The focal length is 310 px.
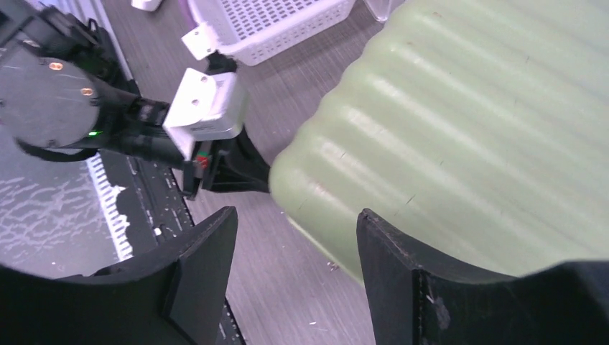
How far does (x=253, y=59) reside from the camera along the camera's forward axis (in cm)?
48.7

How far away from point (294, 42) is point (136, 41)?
301 mm

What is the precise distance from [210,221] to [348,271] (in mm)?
114

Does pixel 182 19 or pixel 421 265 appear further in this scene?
pixel 182 19

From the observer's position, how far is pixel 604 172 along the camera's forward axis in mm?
197

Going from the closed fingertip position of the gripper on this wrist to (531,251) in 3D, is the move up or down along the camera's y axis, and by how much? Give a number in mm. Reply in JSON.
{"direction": "down", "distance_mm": 29}

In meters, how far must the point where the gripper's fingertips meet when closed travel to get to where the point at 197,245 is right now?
0.061

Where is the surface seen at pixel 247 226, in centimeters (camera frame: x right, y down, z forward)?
(-8.0, 7.5, 46.5)

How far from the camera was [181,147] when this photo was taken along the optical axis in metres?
0.236

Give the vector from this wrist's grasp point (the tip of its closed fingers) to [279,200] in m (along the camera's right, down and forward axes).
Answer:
(-0.013, -0.001, 0.079)

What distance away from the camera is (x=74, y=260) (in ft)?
1.597

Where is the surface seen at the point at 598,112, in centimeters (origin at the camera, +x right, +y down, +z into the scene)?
(19.8, -4.2, 20.4)

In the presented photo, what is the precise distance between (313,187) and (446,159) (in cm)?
9.1

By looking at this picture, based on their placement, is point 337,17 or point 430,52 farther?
point 337,17

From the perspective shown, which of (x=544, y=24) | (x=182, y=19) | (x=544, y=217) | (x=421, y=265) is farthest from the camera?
(x=182, y=19)

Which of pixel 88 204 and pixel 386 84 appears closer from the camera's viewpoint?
pixel 386 84

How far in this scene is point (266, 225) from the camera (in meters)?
0.461

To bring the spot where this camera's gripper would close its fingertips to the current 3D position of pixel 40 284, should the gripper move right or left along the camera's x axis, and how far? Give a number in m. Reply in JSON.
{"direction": "left", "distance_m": 0.032}

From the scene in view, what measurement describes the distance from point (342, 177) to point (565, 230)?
142mm

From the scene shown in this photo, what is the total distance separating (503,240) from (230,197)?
0.371 metres

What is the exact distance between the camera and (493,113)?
211 mm

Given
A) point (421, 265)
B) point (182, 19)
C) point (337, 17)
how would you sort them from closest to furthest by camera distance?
point (421, 265) < point (337, 17) < point (182, 19)

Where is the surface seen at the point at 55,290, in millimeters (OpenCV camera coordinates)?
(-34, 16, 43)

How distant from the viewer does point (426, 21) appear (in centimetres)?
23.0

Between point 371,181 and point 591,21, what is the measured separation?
0.630 feet

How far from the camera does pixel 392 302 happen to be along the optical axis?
93 mm

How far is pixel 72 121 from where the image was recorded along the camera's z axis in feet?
0.635
